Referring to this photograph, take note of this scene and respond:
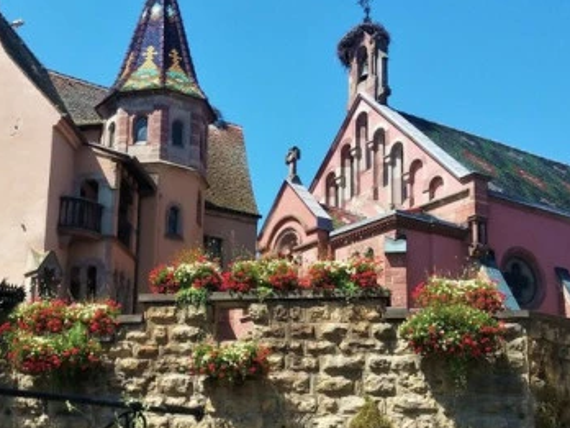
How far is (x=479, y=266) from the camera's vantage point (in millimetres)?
32137

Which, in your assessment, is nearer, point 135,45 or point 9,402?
point 9,402

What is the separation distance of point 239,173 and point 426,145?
300 inches

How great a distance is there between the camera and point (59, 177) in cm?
2793

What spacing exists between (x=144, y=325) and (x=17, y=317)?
201cm

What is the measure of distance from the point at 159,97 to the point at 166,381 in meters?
18.8

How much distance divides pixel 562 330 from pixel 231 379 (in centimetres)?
487

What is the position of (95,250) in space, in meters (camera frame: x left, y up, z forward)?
(5.50, -1.05, 28.09)

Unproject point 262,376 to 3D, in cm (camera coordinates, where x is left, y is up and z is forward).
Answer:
(31, -231, 1385)

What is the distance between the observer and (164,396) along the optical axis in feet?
46.0

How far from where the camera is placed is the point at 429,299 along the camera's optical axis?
14.1 metres

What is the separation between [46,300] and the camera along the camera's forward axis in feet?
50.2

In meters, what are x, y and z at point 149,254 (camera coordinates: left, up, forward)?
(4.41, -1.34, 31.60)

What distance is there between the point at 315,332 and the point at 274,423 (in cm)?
146

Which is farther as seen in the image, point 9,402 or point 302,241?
point 302,241

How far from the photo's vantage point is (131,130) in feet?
104

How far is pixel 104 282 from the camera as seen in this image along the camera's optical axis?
1090 inches

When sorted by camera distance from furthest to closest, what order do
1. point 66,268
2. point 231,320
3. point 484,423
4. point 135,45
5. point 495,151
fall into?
point 495,151
point 135,45
point 66,268
point 231,320
point 484,423

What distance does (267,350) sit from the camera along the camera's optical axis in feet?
45.5

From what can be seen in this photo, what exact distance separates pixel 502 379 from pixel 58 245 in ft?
54.4

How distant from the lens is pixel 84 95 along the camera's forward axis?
1466 inches

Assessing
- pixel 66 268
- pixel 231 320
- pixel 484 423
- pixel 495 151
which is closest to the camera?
pixel 484 423

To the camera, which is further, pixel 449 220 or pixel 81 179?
pixel 449 220
